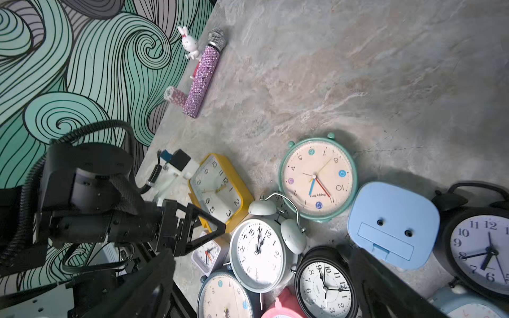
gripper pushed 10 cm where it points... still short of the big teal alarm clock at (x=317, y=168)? yep
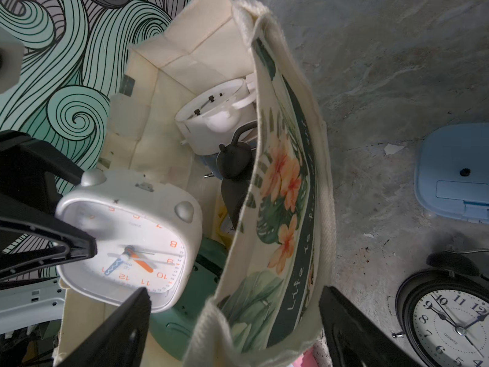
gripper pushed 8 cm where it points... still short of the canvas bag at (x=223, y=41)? yep
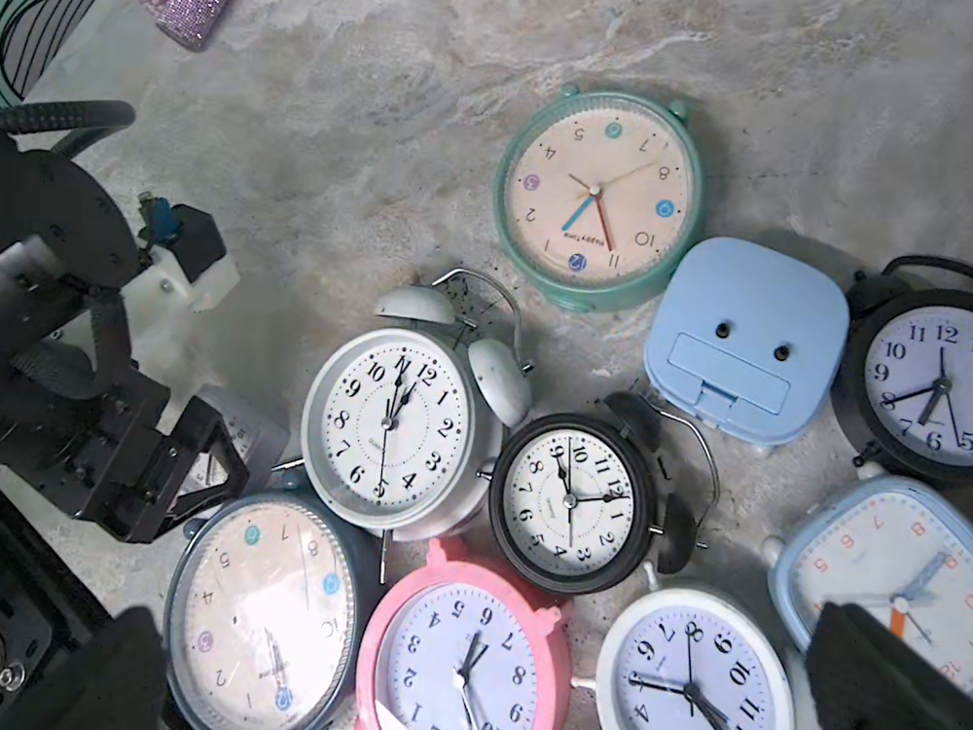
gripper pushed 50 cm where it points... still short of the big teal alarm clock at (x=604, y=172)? nope
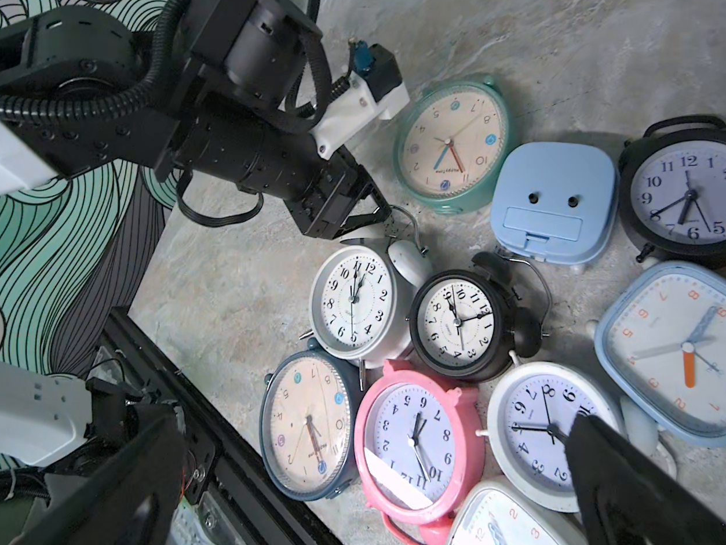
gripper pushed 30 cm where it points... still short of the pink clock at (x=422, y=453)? nope
